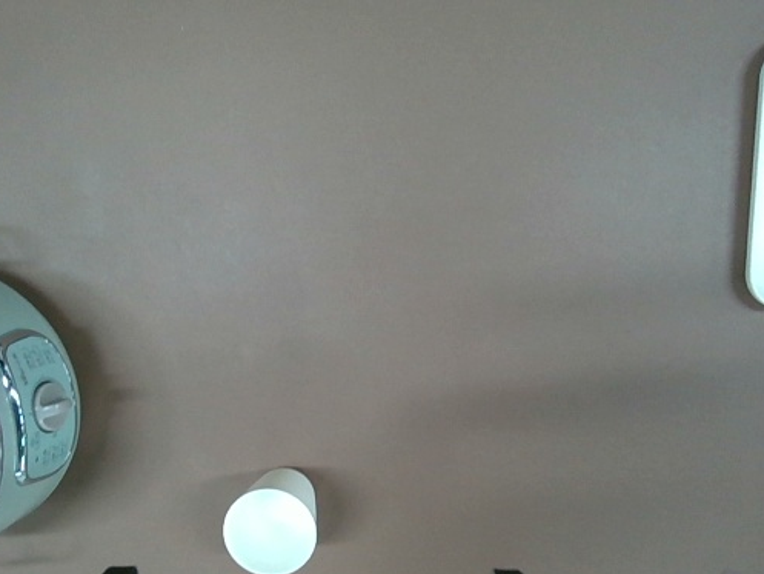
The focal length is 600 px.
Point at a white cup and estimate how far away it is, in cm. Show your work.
Position in the image: (271, 523)
Edge pixels: (225, 522), (315, 522)
Apparent size = 315 - 225 = 90 px
True size ~ 7.5 cm
Depth = focal length * true size / apparent size = 600 * 7.5 / 90 = 50.0 cm
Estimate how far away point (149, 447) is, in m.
0.566
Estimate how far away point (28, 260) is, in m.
0.538
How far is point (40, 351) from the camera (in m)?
0.480
